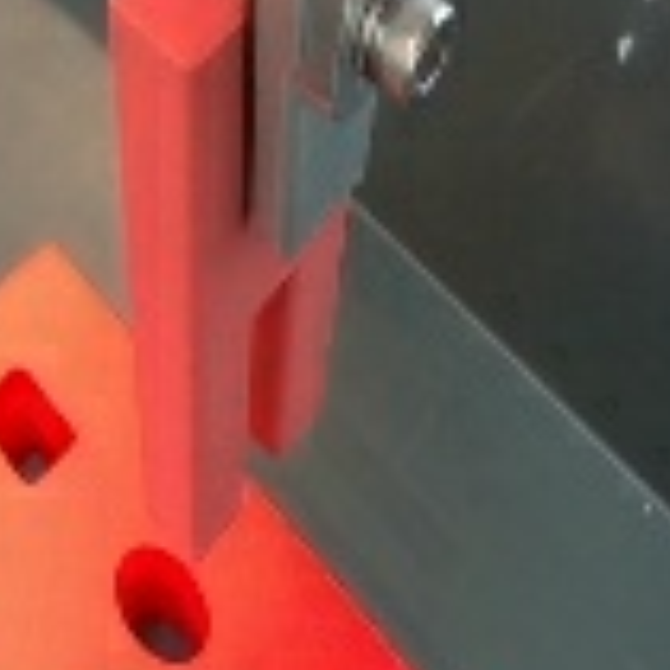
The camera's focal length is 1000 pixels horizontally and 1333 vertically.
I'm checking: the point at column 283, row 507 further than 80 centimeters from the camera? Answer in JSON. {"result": false}
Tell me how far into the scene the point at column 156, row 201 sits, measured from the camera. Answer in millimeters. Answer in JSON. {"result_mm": 132}
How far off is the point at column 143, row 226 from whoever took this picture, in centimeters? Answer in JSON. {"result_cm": 13.7}
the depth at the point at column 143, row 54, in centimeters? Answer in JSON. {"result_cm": 11.8}
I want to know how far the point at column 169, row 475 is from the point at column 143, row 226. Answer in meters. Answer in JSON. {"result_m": 0.046}
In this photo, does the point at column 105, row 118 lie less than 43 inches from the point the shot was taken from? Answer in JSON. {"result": true}
